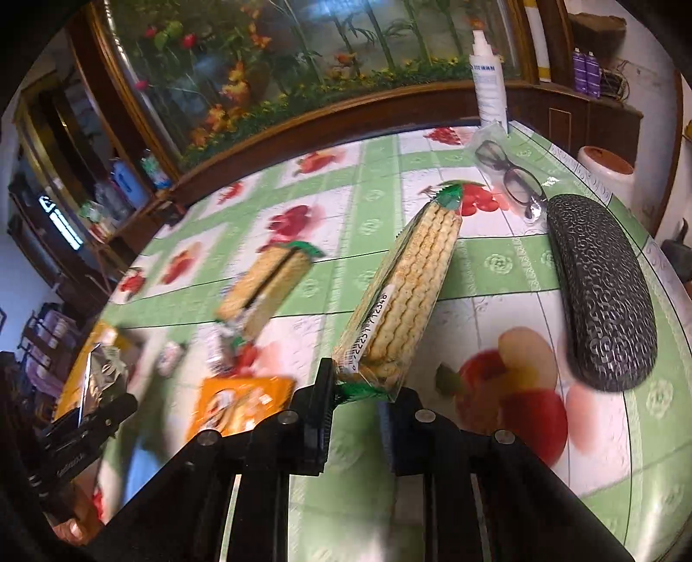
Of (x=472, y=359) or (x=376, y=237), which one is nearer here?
(x=472, y=359)

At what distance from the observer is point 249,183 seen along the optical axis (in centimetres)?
45.9

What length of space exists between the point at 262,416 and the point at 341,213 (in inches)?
8.45

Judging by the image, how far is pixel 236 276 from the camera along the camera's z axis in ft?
0.885

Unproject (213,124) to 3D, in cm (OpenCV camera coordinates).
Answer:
(-66.5, -82.4, 93.7)

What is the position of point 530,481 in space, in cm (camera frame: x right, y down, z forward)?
(4.5, 4.7, 4.4)

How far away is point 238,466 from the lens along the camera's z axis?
0.062m

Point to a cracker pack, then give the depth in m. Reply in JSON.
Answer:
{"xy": [406, 289], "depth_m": 0.105}

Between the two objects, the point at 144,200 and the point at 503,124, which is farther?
the point at 144,200

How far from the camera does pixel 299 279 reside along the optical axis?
0.227 meters

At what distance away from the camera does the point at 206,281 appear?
0.287 meters

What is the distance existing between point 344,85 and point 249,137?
0.485 metres

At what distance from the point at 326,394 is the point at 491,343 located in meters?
0.107

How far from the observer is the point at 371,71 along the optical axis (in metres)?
0.784

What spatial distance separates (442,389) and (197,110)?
145.4 centimetres

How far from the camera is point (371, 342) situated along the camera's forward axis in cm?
9.4

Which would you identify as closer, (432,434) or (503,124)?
(432,434)

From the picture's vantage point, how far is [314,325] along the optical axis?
19.4 centimetres
